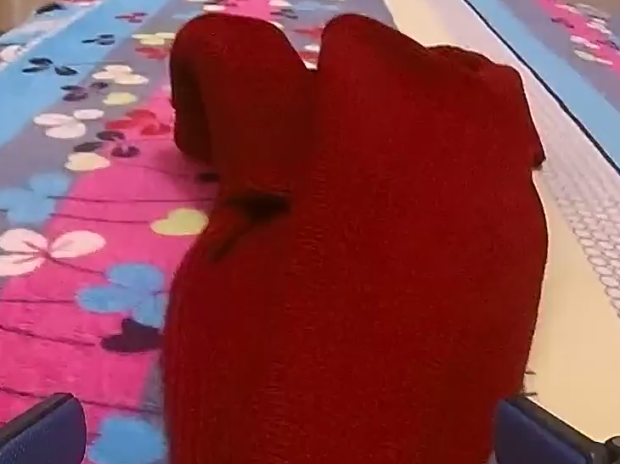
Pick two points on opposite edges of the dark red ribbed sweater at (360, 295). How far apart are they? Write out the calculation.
True size ≈ 23.0 cm
Edges: (171, 291), (537, 300)
Apparent size = √((537 - 171)² + (300 - 291)²) = 366 px
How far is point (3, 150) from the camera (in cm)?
53.3
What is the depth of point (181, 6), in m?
1.021
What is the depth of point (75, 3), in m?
0.981
